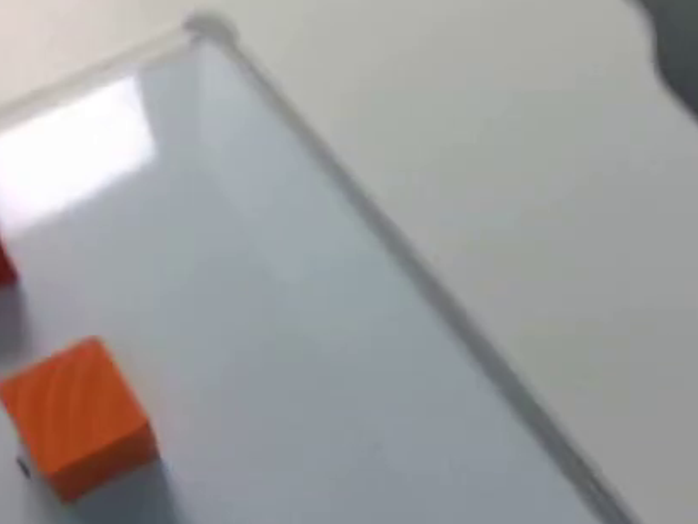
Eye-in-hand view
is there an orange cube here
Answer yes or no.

yes

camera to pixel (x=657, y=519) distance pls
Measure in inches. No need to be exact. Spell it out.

nineteen inches

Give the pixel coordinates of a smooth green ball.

no smooth green ball in this image

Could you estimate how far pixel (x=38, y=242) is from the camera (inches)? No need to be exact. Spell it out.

twenty inches

